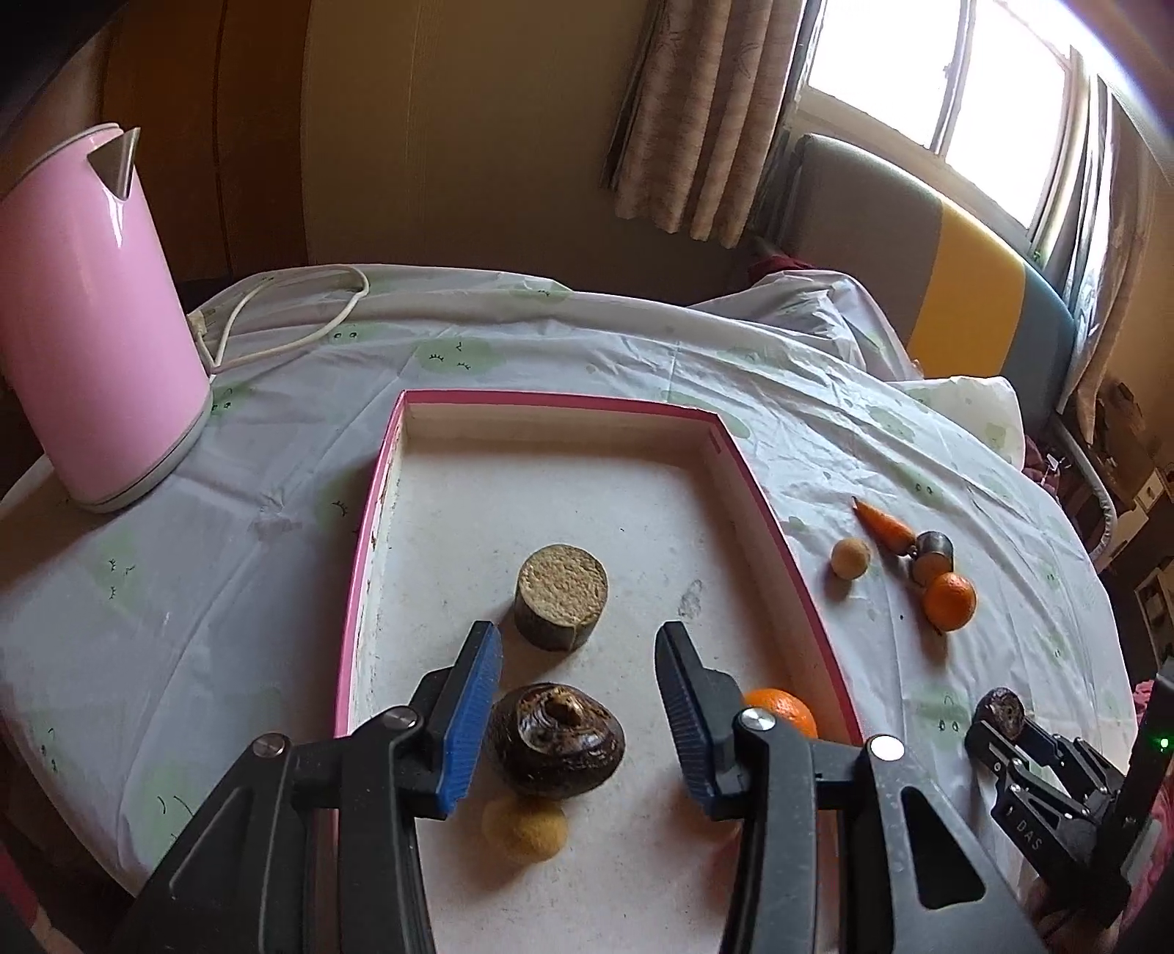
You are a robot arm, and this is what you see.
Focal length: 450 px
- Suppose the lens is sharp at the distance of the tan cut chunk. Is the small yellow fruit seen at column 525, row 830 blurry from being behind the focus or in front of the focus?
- in front of the focus
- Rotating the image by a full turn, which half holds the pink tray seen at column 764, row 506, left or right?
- right
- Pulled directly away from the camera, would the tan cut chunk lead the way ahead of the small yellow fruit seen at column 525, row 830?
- yes
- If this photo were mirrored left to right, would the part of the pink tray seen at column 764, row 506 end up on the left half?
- yes
